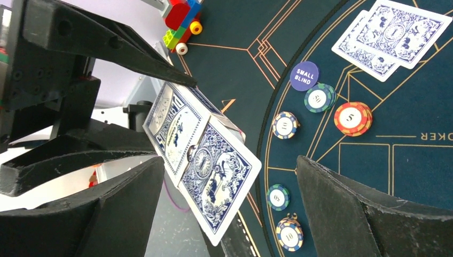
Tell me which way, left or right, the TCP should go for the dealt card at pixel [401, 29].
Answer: right
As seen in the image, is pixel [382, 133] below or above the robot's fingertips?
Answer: above
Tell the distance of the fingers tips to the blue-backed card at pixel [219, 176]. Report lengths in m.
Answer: 0.006
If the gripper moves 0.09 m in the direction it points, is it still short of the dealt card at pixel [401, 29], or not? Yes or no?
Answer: yes
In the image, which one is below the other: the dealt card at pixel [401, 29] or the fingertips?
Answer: the fingertips
